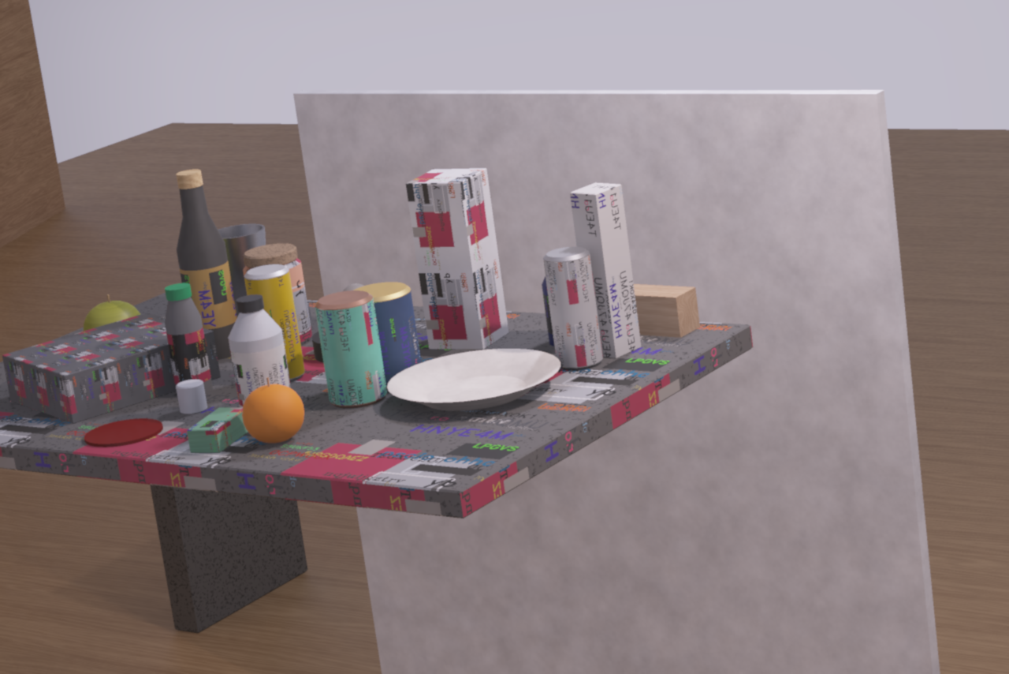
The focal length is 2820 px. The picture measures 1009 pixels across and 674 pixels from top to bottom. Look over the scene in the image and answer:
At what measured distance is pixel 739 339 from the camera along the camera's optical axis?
3287mm

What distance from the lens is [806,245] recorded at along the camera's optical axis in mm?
3634

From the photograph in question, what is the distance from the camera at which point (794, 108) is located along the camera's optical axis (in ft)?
11.757

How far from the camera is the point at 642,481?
3900 millimetres

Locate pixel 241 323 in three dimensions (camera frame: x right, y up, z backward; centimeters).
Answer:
(-29.5, 1.5, -316.8)

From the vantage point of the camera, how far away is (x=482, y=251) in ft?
10.984

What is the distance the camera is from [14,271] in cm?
780.3

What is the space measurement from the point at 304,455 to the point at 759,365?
35.03 inches

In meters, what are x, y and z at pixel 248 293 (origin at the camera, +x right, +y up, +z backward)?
(-0.300, 0.051, -3.304)

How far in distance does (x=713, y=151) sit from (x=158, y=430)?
89.0 centimetres

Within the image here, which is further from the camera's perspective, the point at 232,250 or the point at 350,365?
the point at 232,250

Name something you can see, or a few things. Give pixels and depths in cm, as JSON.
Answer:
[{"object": "can", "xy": [351, 349], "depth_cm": 316.5}]

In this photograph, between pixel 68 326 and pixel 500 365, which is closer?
pixel 500 365

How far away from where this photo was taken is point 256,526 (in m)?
5.002

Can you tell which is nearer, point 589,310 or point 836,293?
point 589,310

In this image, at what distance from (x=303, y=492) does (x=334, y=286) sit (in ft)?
3.822

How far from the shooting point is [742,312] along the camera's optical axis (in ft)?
12.208

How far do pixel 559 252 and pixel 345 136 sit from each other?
0.888 m
